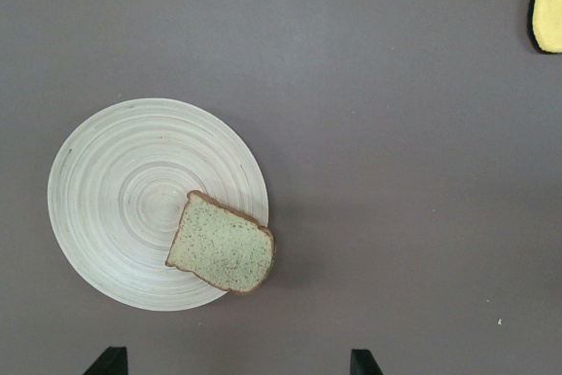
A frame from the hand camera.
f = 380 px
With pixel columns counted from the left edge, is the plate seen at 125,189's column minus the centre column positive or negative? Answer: negative
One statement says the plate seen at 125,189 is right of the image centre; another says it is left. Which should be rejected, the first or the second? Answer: the first
